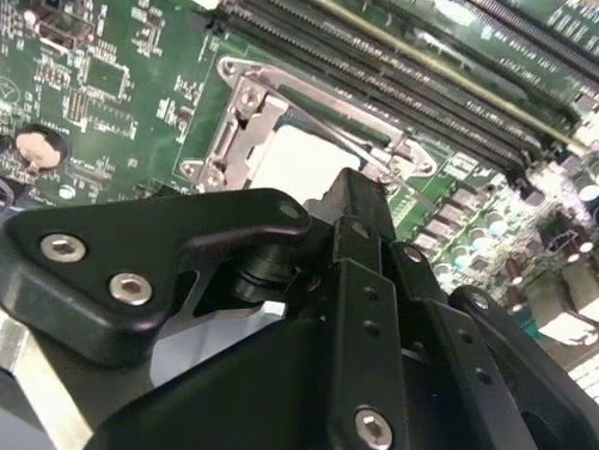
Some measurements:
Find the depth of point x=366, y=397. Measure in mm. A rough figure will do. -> 67
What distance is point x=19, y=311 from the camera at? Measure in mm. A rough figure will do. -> 70
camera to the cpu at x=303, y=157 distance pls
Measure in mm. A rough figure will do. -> 208
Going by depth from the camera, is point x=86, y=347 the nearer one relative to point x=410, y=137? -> yes
